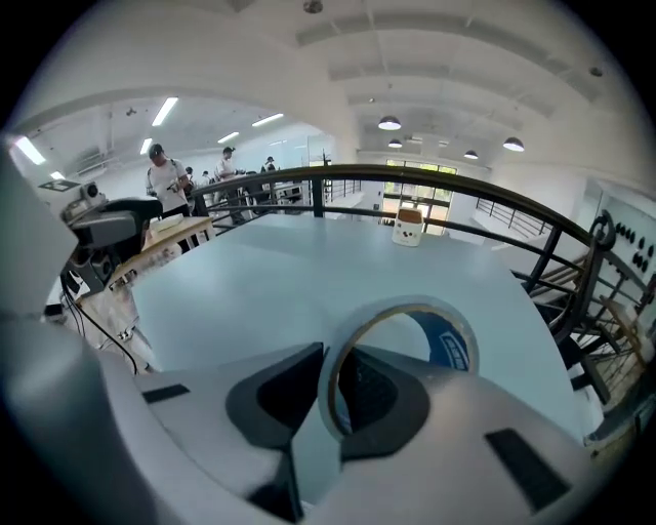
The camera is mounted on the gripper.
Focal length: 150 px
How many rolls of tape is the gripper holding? One roll
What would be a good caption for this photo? A robotic gripper holds a roll of tape above a pale table in a bright, white-walled room.
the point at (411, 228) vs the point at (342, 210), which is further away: the point at (342, 210)
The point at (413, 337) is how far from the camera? 9.2 inches
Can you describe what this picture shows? A fisheye view shows a gripper grasping a roll of tape over a light-colored table with a small white container near its far edge, while people stand beyond a black railing in a large white room.
